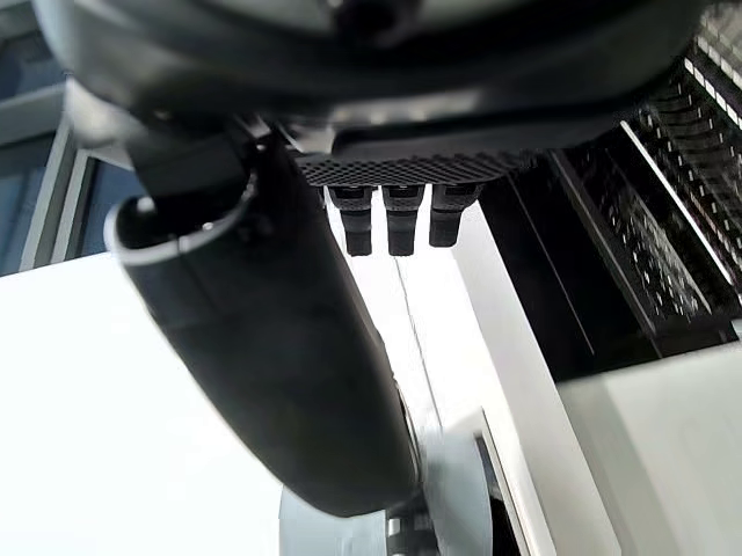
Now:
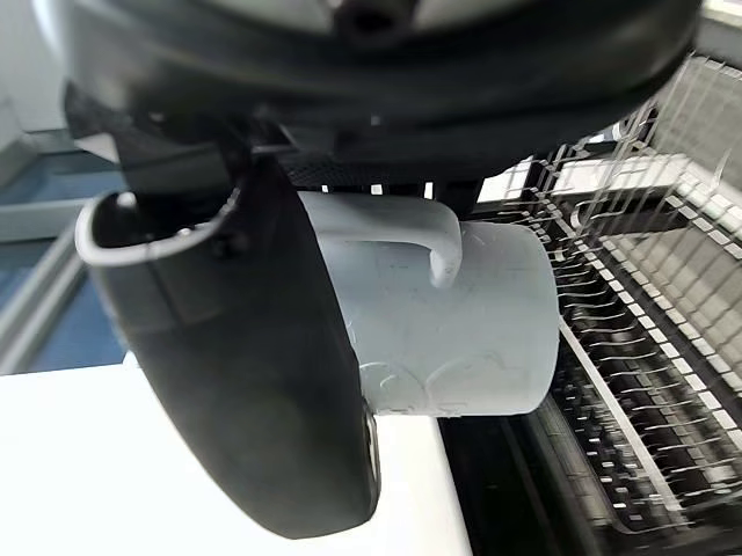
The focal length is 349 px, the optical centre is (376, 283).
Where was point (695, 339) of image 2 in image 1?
out of view
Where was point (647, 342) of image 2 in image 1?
[719, 118]
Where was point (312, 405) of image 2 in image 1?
on the gripper
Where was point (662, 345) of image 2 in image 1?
[735, 119]
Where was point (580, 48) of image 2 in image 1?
on the gripper
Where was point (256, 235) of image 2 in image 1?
on the gripper
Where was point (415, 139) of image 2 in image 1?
on the gripper
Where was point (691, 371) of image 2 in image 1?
out of view
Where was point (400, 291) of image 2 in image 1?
out of view
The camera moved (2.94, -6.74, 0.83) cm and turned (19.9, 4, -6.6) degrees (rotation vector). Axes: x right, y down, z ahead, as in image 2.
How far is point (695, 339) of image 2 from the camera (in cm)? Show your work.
In image 1: out of view, so can't triangulate
Depth by eye ≈ 40.7 cm
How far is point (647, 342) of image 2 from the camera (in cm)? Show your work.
In image 1: (719, 118)
Lens distortion: too large to triangulate
Depth by eye ≈ 41.1 cm
